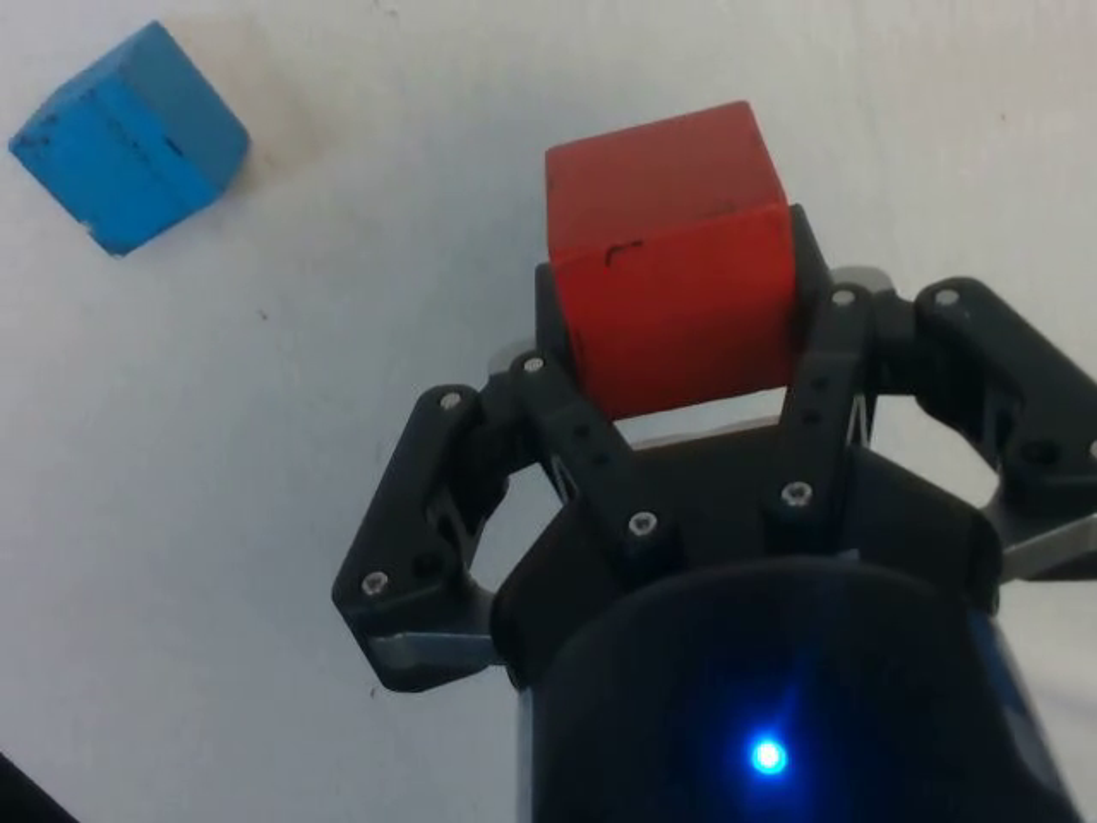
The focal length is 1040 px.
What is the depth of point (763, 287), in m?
0.194
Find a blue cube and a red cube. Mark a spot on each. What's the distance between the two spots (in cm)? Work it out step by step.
Blue cube: pixel (129, 138), depth: about 33.7 cm
Red cube: pixel (671, 249), depth: about 18.8 cm
Offset in the image plane: about 16.8 cm
Depth offset = 33.7 - 18.8 = 14.9 cm
Straight-line distance = sqrt(offset in the image plane^2 + depth offset^2) = sqrt(16.8^2 + 14.9^2) = 22.5 cm
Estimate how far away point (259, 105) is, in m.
0.382
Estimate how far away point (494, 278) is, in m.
0.432
